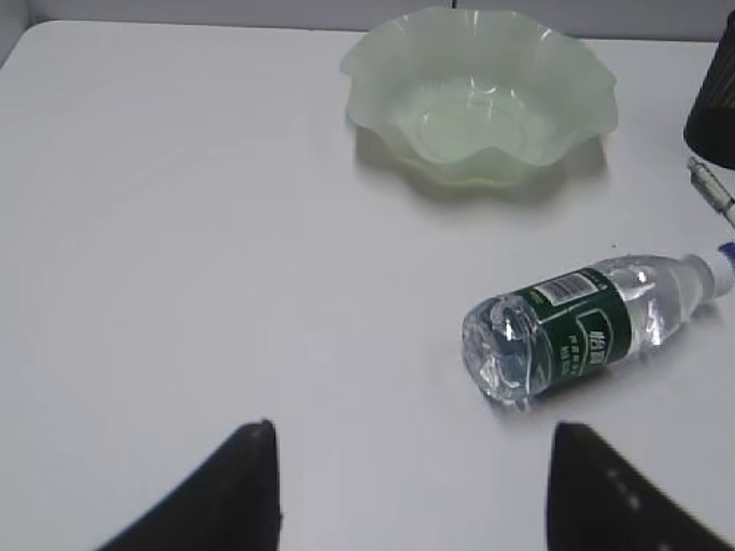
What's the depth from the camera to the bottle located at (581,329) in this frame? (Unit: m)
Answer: I'd estimate 0.389 m.
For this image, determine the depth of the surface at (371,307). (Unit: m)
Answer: The camera is 0.464 m from the surface at (371,307).
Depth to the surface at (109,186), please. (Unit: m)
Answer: 0.538 m from the camera.
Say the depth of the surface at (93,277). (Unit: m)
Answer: The surface at (93,277) sits about 0.475 m away.
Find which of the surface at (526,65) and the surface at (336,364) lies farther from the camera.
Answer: Farther: the surface at (526,65)
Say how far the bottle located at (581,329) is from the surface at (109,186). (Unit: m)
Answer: roughly 0.350 m
